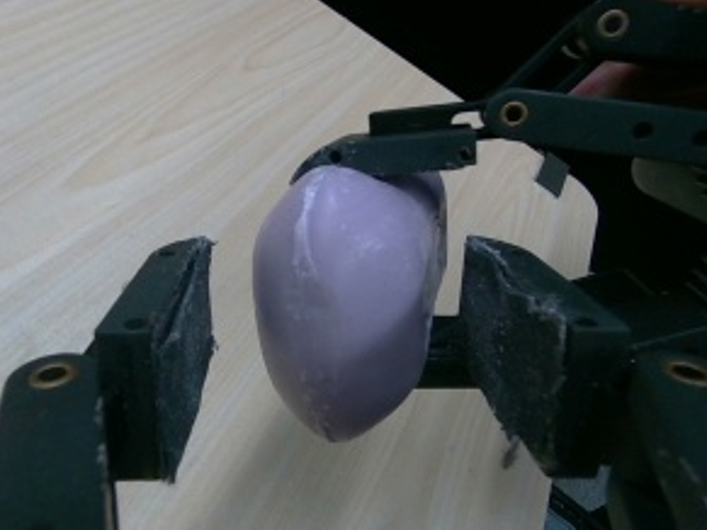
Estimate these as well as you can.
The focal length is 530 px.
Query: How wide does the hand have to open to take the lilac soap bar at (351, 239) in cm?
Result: 3.4 cm
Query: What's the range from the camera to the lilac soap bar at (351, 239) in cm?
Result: 9.1 cm
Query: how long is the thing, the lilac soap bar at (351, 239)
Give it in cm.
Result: 5.1 cm
